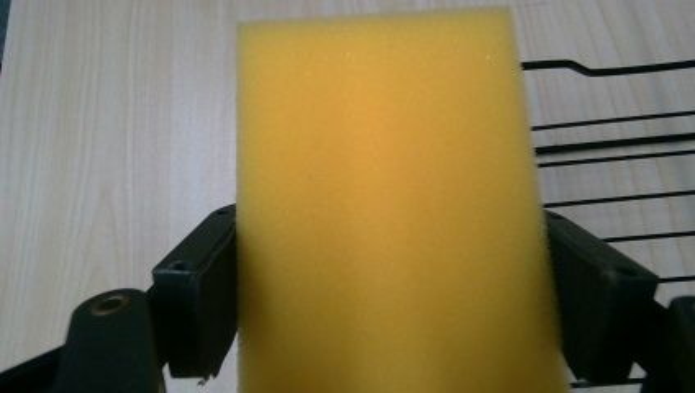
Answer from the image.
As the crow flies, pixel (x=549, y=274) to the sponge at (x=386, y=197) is 3.9 centimetres.
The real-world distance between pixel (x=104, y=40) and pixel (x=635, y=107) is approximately 31.9 centimetres.
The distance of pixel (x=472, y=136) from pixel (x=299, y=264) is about 4.6 centimetres.
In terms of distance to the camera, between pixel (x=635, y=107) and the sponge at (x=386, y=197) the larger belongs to pixel (x=635, y=107).
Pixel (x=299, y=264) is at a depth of 7.4 centimetres.
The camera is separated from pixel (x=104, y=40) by 22.1 centimetres.
